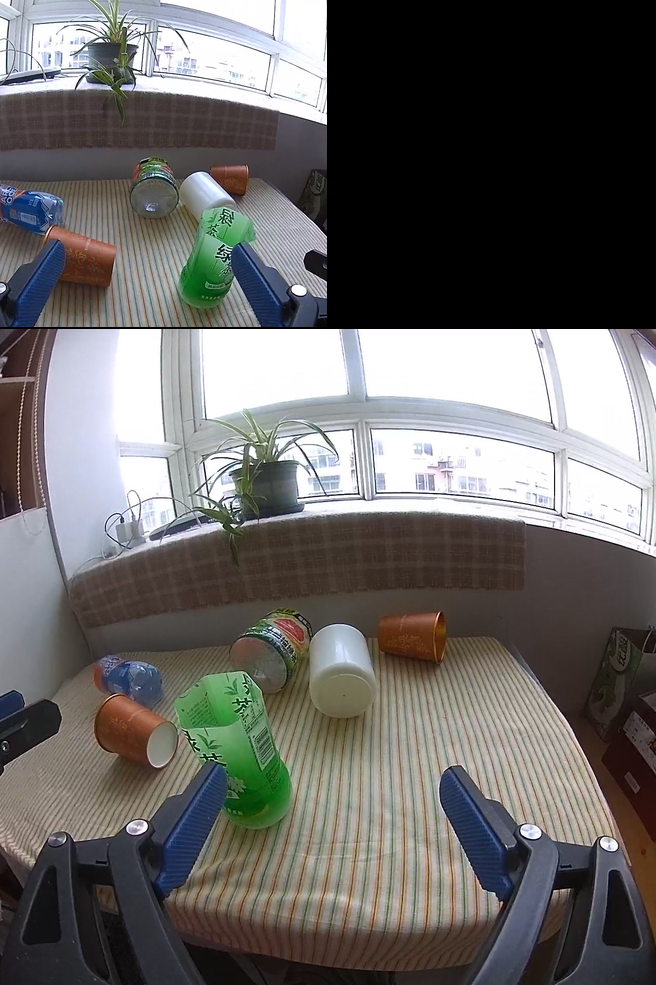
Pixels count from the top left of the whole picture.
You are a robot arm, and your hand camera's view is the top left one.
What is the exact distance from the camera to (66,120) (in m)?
0.45

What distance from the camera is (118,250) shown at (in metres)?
0.31

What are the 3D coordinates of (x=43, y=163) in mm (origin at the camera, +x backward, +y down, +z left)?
(-472, -4, 279)

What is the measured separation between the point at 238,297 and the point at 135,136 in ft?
1.28

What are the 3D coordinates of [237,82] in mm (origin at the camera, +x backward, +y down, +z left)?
(-1409, -557, -506)

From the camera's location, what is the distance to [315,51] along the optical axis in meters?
1.43

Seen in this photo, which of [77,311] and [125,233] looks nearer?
[77,311]

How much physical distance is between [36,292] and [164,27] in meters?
1.35

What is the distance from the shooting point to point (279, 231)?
394mm

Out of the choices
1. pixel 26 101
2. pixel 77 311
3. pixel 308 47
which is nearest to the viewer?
pixel 77 311

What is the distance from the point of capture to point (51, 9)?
2.811 ft

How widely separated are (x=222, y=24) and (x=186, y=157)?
1.08 m

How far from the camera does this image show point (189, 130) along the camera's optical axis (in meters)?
0.54

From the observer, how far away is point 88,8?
92.0 cm

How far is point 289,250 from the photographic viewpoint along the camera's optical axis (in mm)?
342

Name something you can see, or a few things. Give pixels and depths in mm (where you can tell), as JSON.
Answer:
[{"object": "orange paper cup", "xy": [84, 260], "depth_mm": 219}, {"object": "blue bottle", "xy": [25, 208], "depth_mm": 277}, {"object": "clear green-labelled jar", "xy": [154, 192]}, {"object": "green cut-bottle cup", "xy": [212, 260], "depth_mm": 199}]

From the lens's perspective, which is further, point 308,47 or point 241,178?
point 308,47

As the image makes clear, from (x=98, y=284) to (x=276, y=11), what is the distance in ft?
6.15
